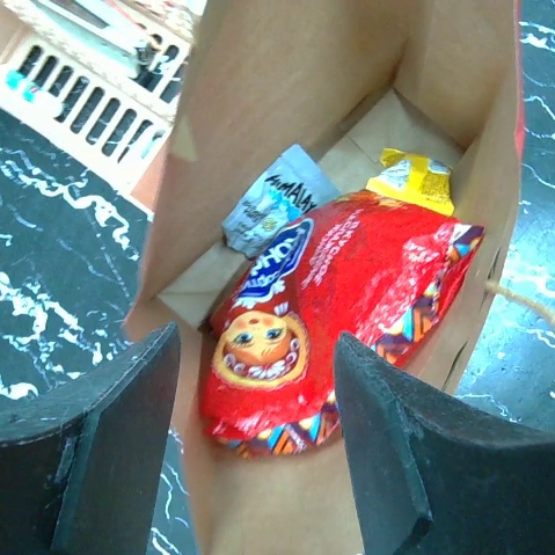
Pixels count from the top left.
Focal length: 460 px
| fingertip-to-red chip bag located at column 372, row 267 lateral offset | Right 6.5 cm. |
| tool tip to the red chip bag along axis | 9.0 cm. |
